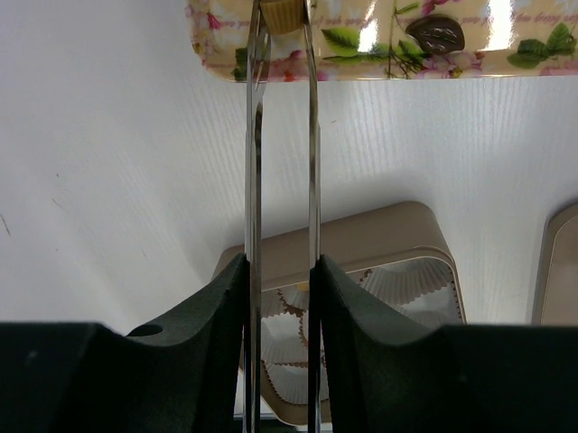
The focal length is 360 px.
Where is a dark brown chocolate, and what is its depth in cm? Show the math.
Position in the image: (438, 33)
Edges: (409, 35), (463, 35)
Span in pixels = 463 - 409 = 54 px
Real span ≈ 2.8 cm
Distance = focal length * real span / span in pixels = 360 * 2.8 / 54 = 18.7 cm
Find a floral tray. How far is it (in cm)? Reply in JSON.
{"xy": [515, 36], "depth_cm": 19.2}
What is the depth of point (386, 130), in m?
0.232
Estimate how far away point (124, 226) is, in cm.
30.0
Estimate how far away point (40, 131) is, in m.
0.256
